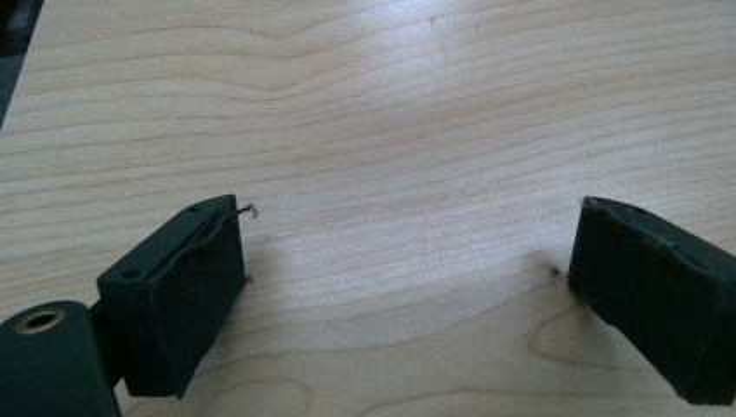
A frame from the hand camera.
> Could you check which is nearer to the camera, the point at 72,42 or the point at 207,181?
the point at 207,181
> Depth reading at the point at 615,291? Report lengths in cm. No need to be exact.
8 centimeters
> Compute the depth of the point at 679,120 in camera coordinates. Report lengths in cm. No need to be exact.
12 centimeters
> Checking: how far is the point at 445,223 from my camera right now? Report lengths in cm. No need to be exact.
11 centimeters
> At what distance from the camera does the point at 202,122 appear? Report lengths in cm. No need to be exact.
12 centimeters
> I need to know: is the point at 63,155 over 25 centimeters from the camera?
nope
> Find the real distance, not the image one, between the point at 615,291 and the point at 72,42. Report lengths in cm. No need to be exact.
19 centimeters
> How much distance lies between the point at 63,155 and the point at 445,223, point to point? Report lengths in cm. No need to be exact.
12 centimeters
